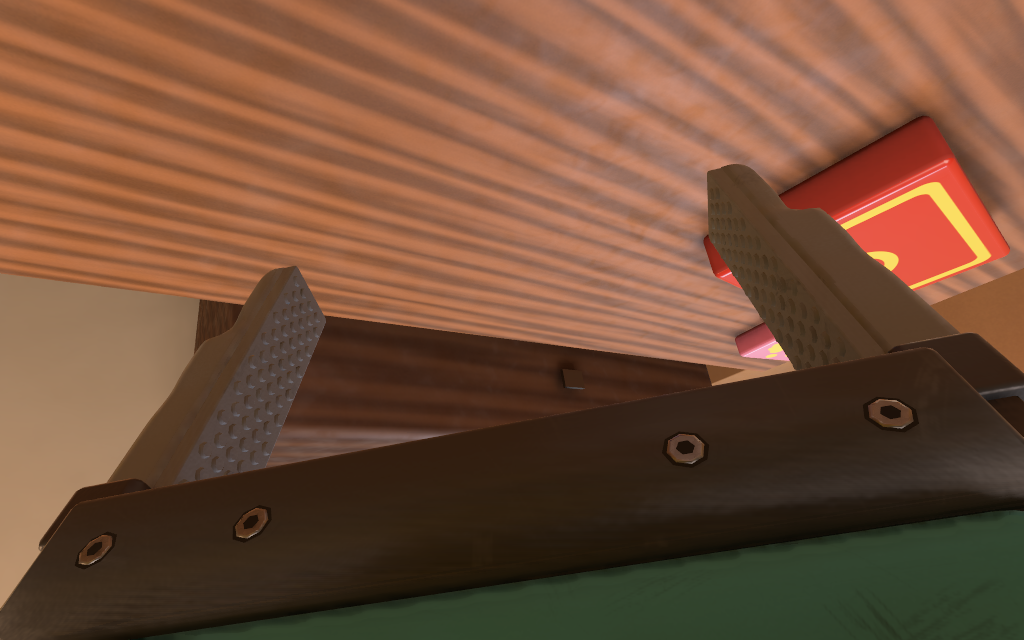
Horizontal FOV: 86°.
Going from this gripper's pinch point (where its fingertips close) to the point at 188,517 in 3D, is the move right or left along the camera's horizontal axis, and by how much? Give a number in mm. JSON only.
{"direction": "left", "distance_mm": 37}

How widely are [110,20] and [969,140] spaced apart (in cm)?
68.3

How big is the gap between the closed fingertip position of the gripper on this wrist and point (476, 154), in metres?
0.31

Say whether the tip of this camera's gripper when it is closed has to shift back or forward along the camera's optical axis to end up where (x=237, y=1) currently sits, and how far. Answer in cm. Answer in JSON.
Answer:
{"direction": "forward", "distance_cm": 15.4}

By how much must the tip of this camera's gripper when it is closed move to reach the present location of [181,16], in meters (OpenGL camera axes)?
(-0.182, 0.151, -0.157)

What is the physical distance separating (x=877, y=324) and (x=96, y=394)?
48.78 inches

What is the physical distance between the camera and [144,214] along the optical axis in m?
0.45

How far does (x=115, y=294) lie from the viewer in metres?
1.09

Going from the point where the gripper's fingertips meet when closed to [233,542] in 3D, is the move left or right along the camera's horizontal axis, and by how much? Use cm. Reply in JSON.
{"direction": "left", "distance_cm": 2.9}

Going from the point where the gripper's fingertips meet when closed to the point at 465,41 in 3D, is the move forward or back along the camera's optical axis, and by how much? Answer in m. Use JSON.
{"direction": "forward", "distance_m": 0.196}

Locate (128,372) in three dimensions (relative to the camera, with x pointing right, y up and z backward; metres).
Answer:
(-0.729, -0.100, -1.050)

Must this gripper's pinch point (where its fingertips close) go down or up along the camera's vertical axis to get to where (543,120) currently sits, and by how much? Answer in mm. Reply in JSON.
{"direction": "up", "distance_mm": 132}

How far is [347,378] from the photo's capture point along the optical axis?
70.0 cm

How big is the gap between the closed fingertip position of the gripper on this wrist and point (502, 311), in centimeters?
56.0

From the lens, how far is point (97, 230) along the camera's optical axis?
1.515 feet

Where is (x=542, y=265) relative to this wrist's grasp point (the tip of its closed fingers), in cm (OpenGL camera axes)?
(3.7, 4.2, -46.7)

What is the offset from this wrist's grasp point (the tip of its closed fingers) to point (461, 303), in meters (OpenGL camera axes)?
(-0.059, 0.001, -0.524)

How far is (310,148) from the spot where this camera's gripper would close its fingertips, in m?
0.32

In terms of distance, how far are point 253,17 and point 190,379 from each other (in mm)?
282

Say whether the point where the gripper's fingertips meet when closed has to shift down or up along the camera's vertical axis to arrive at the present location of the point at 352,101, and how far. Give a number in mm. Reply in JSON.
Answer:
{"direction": "up", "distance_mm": 131}
